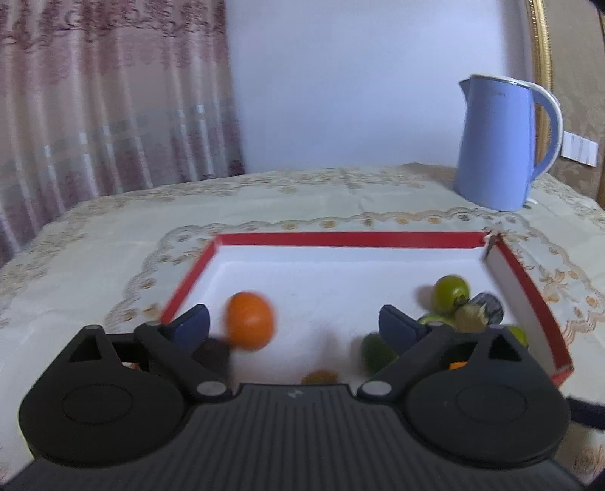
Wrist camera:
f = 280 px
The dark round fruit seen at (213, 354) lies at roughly 6.6 in from the camera.
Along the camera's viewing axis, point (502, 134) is 13.4 in out.
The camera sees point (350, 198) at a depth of 17.7 in.
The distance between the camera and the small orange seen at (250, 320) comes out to 7.3 in.
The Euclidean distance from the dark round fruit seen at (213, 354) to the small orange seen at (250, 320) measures 1.4 in.
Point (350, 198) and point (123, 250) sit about 14.3 in from each other.
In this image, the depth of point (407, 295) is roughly 9.5 in.
